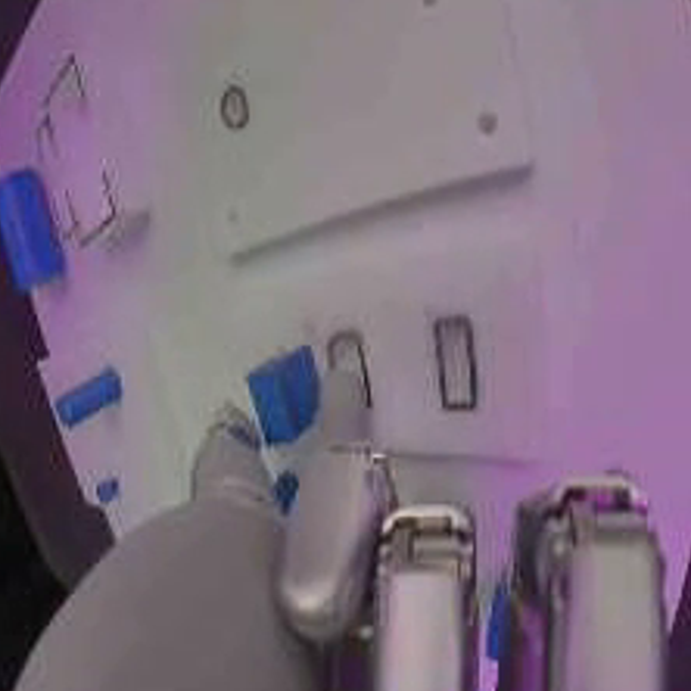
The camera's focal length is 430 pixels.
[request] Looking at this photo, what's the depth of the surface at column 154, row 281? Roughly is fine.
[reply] That's 19 centimeters.
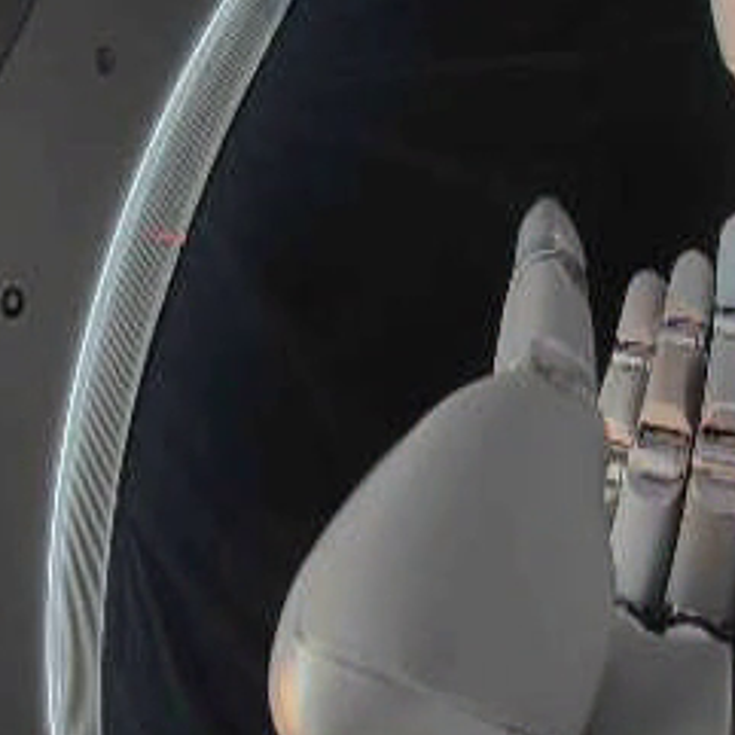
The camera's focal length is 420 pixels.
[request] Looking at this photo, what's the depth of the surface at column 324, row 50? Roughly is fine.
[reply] That's 105 centimeters.
